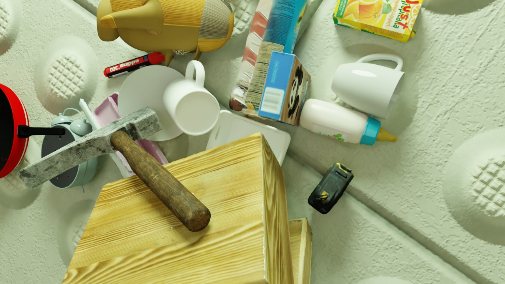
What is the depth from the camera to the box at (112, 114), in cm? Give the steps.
Opposite edges: (82, 98), (132, 176)
Actual size across the view ≈ 16.5 cm
Apparent size = √((132 - 82)² + (176 - 98)²) = 93 px
Focal length ≈ 360 px
Distance from the camera = focal length × actual size / apparent size = 360 × 16.5 / 93 = 63.9 cm
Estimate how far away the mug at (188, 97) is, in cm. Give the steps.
Opposite edges: (187, 63), (214, 126)
Actual size across the view ≈ 11.2 cm
Apparent size = √((214 - 187)² + (126 - 63)²) = 69 px
Distance from the camera = focal length × actual size / apparent size = 360 × 11.2 / 69 = 58.4 cm
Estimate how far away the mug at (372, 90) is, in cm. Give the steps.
Opposite edges: (330, 86), (401, 86)
Actual size across the view ≈ 10.7 cm
Apparent size = 401 - 330 = 71 px
Distance from the camera = focal length × actual size / apparent size = 360 × 10.7 / 71 = 54.3 cm
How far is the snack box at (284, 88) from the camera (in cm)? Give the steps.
Opposite edges: (294, 54), (277, 121)
Actual size across the view ≈ 10.1 cm
Apparent size = √((294 - 277)² + (121 - 54)²) = 69 px
Distance from the camera = focal length × actual size / apparent size = 360 × 10.1 / 69 = 52.7 cm
